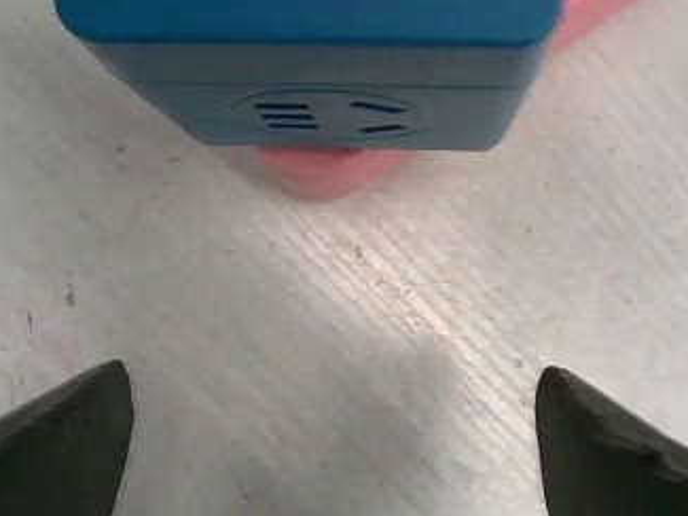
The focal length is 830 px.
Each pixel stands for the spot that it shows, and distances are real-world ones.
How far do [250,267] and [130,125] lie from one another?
0.134 ft

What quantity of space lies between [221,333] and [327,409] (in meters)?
0.029

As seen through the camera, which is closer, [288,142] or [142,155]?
[288,142]

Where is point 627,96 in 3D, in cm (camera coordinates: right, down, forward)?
(6.8, -3.9, 19.7)

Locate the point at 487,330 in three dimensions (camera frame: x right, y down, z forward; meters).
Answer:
(0.033, 0.017, 0.191)

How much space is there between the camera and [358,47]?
0.094 m

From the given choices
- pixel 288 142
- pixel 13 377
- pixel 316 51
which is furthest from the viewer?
pixel 13 377

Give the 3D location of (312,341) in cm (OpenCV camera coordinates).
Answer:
(-0.7, 1.9, 18.7)

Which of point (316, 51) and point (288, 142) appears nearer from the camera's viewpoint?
point (316, 51)

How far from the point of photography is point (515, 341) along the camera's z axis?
0.628 ft

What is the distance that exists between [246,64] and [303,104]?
0.056 feet

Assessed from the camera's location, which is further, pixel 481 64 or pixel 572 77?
pixel 572 77

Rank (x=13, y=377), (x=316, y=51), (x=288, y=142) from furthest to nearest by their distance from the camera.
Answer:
(x=13, y=377) → (x=288, y=142) → (x=316, y=51)

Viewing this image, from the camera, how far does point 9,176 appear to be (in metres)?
0.183

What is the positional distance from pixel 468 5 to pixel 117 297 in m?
0.117

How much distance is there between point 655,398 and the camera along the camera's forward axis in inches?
7.64

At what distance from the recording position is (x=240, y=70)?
0.338 ft

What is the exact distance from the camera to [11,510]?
0.328 ft

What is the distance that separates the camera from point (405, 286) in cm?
19.0

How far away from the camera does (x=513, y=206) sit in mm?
193

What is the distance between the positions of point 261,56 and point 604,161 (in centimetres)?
12.2

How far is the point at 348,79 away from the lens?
0.105 metres
